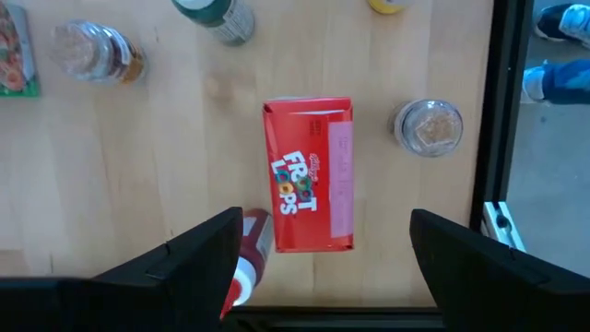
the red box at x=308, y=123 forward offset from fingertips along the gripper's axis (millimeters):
35
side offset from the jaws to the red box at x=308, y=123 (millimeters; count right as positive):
-6
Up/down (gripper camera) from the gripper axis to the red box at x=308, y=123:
up
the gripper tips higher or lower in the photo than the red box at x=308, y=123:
lower
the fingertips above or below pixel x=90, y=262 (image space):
above
